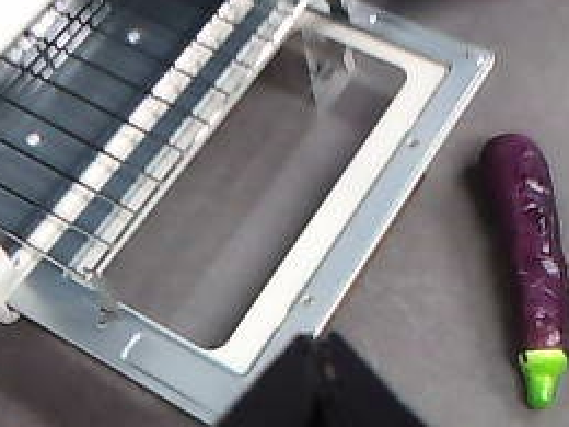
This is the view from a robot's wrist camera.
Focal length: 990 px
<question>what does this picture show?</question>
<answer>it shows a toaster oven with its door open and a purple eggplant lying beside it, seen from above a robot gripper.</answer>
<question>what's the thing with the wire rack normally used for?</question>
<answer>it looks like a toaster oven, which is normally used for toasting, baking or heating up food.</answer>
<question>Give the depth of the spot at (324,18) relative to the camera. Give it in cm. Answer in a sentence.</question>
<answer>The spot at (324,18) lies at roughly 69.5 cm from the camera.</answer>
<question>Would you say the spot at (401,358) or the spot at (254,104) is farther from the camera? Answer in a sentence.</question>
<answer>Between the spot at (254,104) and the spot at (401,358), the one that lies farther from the camera is the spot at (254,104).</answer>
<question>Looking at this photo, what's the depth of the eggplant at pixel (530,261) in cm? Answer in a sentence.</question>
<answer>The eggplant at pixel (530,261) has a depth from the camera of 56.9 cm.</answer>
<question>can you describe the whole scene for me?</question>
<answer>an open toaster oven with a wire rack inside sits on a grayish-brown surface, with its glass door folded down. to the right of the door lies a long purple eggplant with a bright green stem end. the dark tips of a gripper poke in at the bottom of the view.</answer>
